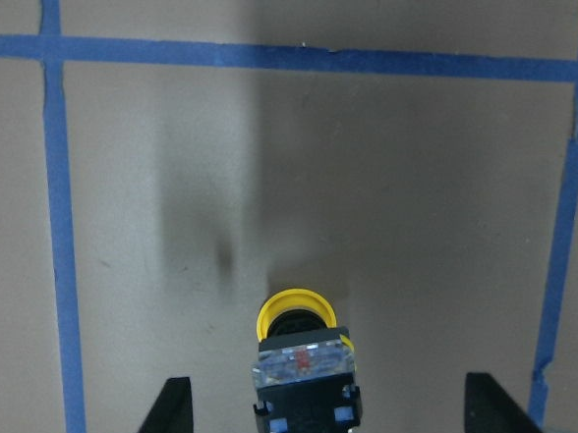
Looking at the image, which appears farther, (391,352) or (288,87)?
(391,352)

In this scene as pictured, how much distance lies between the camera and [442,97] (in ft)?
0.692

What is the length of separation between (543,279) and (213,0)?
208mm

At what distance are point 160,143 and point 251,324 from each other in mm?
98

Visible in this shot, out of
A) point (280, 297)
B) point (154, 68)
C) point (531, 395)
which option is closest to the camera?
point (154, 68)

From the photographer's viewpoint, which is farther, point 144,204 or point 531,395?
point 531,395

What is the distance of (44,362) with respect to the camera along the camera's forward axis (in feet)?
0.741

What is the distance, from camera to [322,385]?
153 mm

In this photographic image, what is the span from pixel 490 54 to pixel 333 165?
3.42 inches

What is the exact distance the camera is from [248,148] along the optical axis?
211 millimetres

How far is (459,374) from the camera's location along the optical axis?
239 millimetres

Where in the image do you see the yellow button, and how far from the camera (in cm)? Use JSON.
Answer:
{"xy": [302, 376], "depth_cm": 15.4}

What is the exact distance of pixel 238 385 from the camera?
23.4cm

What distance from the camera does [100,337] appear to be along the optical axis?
0.225m

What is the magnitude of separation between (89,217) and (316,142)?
0.111 m

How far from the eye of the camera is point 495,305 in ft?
0.764

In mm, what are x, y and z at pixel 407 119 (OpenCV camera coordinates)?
(55, -45, 212)

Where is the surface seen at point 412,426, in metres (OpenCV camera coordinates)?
(0.066, 0.113, 0.244)
